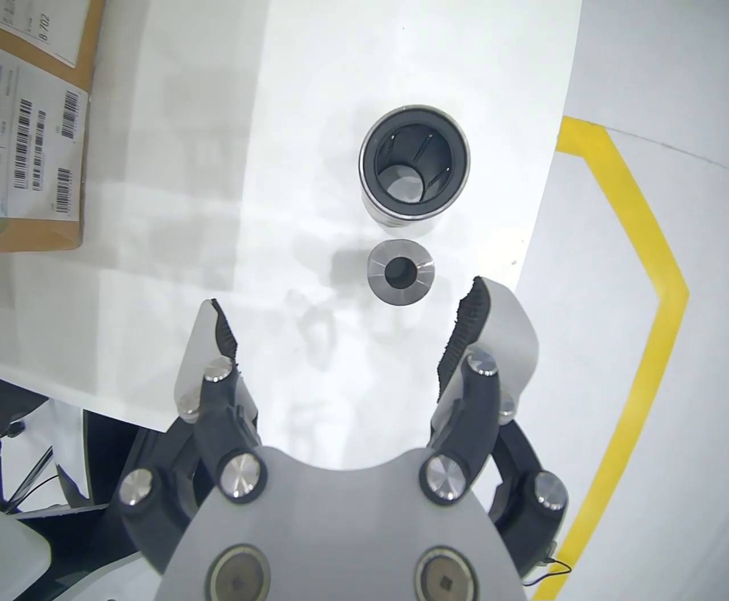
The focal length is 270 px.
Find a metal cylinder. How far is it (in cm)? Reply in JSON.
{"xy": [413, 155], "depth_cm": 16.2}
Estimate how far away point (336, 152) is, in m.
0.189
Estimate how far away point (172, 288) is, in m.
0.217
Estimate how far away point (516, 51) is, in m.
0.166
